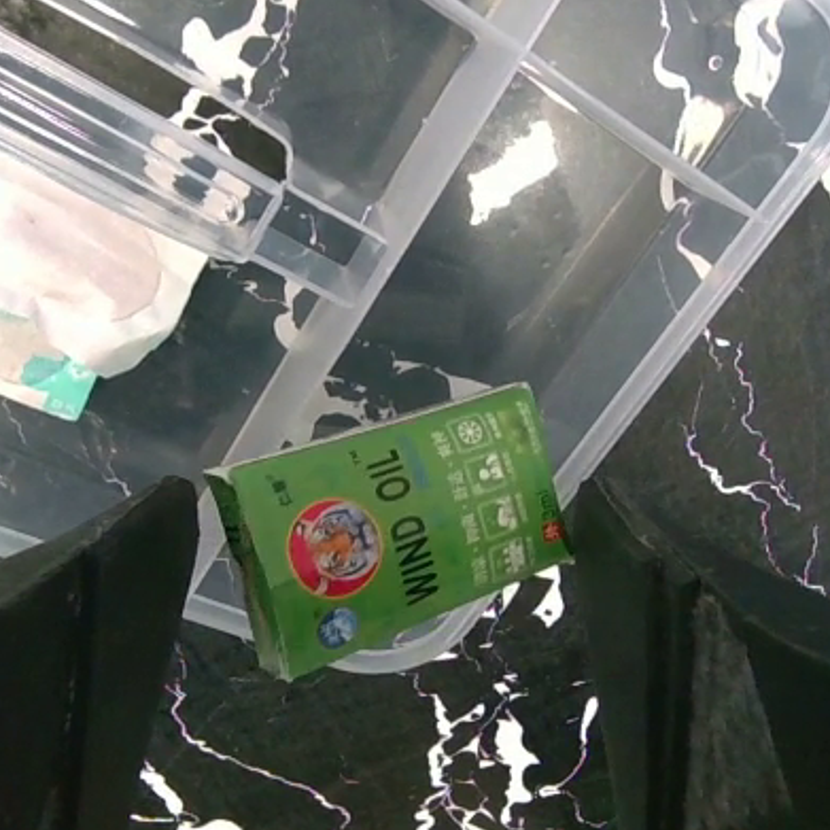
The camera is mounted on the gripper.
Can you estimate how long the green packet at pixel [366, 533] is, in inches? 2.0 in, roughly.
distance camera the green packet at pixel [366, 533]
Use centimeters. The camera is 12.7 cm from the green packet at pixel [366, 533].
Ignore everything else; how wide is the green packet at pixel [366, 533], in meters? 0.031 m, roughly.
